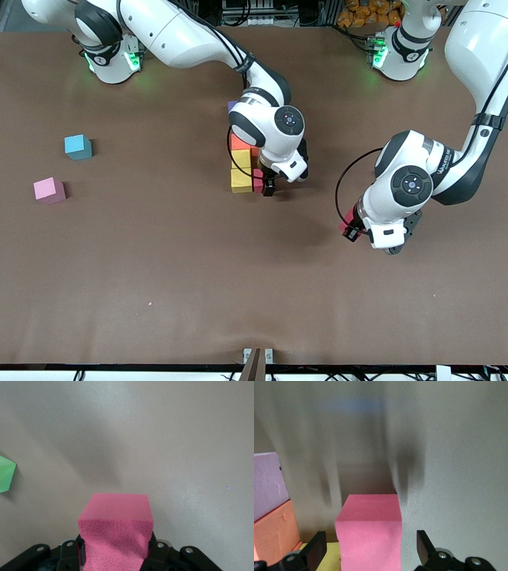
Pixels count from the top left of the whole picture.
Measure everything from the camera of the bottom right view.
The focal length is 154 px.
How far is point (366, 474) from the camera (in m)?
0.181
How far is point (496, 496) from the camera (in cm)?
18.5
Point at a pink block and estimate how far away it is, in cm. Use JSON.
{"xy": [370, 533], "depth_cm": 13.0}
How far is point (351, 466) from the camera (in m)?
0.178
